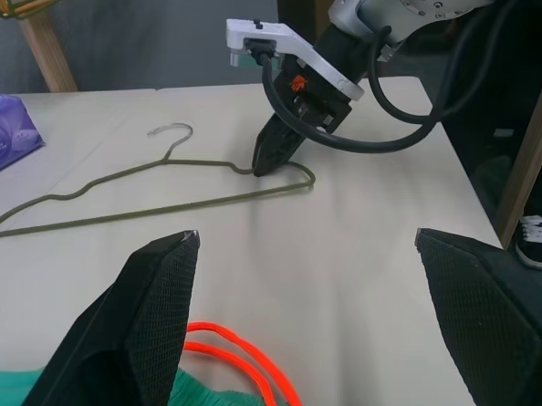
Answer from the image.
- I'd like to know the distance between the spot at column 219, row 275 and the spot at column 269, row 312. Use centimeters.
- 4.4 centimeters
- Pick the nearer of the spot at column 378, row 15 and the spot at column 237, row 348.
- The spot at column 237, row 348
- I need to know which is nearer the camera, the spot at column 370, row 179 or the spot at column 203, row 310.
- The spot at column 203, row 310
- How far does the spot at column 219, row 275 lie from the point of view of this shot (centimeters)?
- 22.5 centimeters
- At what distance from the camera does the spot at column 269, row 312 appear (centimeters)?
- 19.9 centimeters
- Straight-line distance, the spot at column 380, row 264 to the spot at column 370, row 179 (centimeters)?
- 9.4 centimeters
- What's the range from the camera to the spot at column 380, row 264 (centimeters)?
- 22.0 centimeters
- I want to know how far the spot at column 203, row 310 is from the spot at column 378, row 15. Use centimeters.
- 23.8 centimeters
